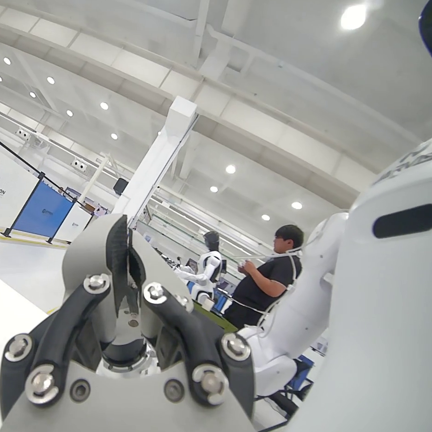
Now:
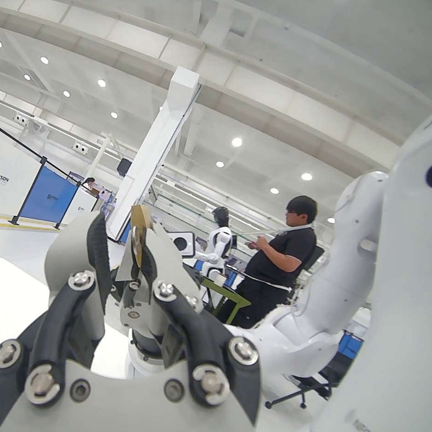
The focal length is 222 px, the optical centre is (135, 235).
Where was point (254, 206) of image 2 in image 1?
[246, 231]
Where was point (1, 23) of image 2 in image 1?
[11, 43]
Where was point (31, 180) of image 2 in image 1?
[27, 194]
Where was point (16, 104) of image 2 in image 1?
[20, 119]
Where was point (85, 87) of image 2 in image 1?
[88, 108]
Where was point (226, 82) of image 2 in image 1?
[222, 113]
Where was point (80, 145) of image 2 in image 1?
[79, 162]
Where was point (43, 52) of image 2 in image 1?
[50, 73]
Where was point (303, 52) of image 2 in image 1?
[294, 90]
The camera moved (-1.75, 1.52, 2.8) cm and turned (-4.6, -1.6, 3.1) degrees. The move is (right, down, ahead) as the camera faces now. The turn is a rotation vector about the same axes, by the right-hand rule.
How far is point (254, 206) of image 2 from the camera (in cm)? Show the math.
In image 1: (246, 231)
Lens distortion: small
Corrected for the turn = (246, 231) rotated by (4.6, 1.6, -3.1) degrees = (254, 207)
Disparity in y = 207 - 206 = 1 px, too small to triangulate
Estimated depth ~ 616.7 cm
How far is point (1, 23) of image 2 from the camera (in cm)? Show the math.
In image 1: (11, 43)
Lens distortion: too large to triangulate
Estimated depth ~ 459.0 cm
